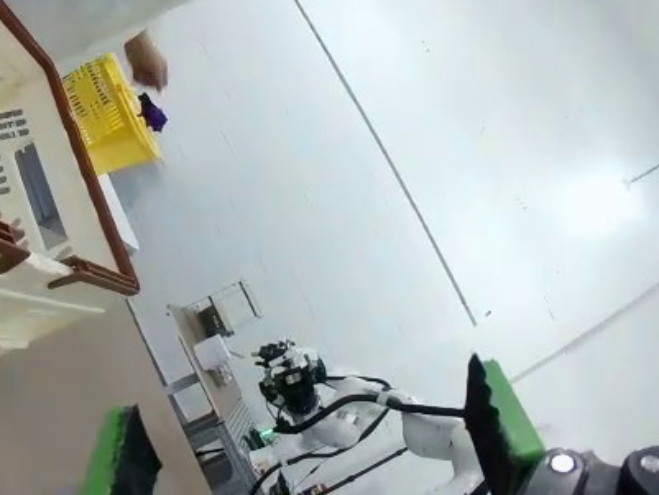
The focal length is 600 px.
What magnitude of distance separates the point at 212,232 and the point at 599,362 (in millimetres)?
3225

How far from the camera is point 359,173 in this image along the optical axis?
14.521ft

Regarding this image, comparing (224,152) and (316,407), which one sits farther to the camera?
(224,152)

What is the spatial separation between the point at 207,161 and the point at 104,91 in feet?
10.482

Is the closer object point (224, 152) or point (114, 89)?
point (114, 89)

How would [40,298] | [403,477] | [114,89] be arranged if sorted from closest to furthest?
[40,298] → [114,89] → [403,477]

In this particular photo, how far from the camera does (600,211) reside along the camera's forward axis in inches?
176.68

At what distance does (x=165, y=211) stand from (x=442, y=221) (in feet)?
6.870

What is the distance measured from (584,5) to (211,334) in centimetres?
409.8

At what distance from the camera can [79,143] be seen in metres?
0.509

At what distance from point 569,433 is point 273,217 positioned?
2913mm

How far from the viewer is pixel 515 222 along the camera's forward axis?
4.457m

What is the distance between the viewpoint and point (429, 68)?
4.476m

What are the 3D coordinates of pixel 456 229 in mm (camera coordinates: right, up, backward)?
(957, 135, -4436)

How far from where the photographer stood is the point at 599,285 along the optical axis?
4462mm

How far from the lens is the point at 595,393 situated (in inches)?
174.22

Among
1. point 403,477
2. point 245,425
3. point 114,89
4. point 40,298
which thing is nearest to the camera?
point 40,298

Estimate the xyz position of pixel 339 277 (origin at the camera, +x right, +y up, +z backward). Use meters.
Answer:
(0.075, -0.218, -4.395)

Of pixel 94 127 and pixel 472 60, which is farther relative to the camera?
pixel 472 60

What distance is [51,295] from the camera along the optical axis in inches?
14.34

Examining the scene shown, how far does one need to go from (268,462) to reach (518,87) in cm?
340.9

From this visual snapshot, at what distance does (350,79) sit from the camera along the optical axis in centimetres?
445.0

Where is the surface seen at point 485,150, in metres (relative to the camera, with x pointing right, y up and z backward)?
(1.213, 0.741, -4.470)
